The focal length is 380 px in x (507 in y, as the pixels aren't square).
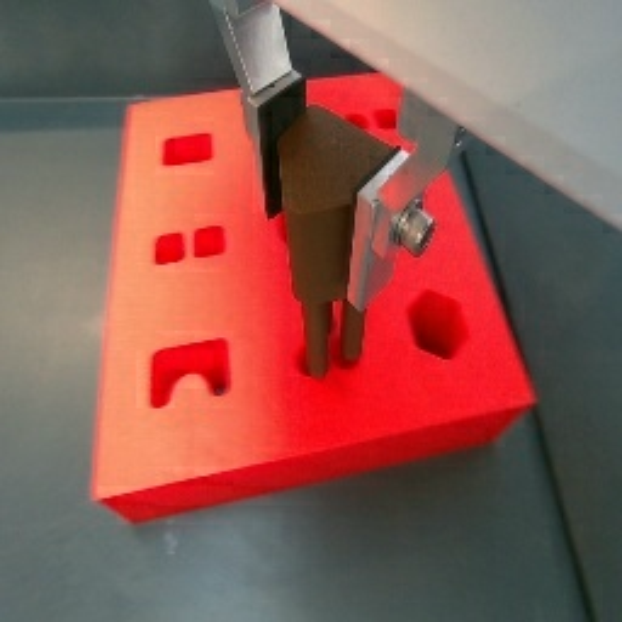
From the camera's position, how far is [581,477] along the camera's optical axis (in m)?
0.220

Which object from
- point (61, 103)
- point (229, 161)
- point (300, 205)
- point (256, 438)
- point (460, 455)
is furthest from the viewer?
point (61, 103)

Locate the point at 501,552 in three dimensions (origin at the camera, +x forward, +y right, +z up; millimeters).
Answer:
(218, 115, -106)

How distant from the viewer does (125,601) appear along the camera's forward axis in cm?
20.6

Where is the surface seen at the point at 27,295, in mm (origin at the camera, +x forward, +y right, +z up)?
(284, -209, 9)

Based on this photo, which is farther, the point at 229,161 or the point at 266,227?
the point at 229,161

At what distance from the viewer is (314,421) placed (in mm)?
197

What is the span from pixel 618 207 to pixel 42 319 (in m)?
0.325

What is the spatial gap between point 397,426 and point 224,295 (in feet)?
0.372

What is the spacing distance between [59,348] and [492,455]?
299 millimetres

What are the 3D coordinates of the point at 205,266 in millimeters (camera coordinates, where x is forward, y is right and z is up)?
(236, -61, 21)

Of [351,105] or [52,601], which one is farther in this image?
[351,105]

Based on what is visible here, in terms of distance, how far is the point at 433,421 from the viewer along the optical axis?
19.8 cm

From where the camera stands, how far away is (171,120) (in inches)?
11.40

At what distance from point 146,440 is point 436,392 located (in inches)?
6.00

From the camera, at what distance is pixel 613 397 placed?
218 millimetres

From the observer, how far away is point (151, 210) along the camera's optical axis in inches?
9.98

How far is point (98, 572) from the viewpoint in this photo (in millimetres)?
211

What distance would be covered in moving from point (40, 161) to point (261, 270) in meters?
0.255

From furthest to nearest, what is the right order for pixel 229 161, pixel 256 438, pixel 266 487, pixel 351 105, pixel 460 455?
pixel 351 105 > pixel 229 161 > pixel 460 455 > pixel 266 487 > pixel 256 438

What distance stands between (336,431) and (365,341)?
4.4 centimetres

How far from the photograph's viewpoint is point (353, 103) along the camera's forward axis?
30.3 centimetres

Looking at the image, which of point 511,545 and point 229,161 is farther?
point 229,161
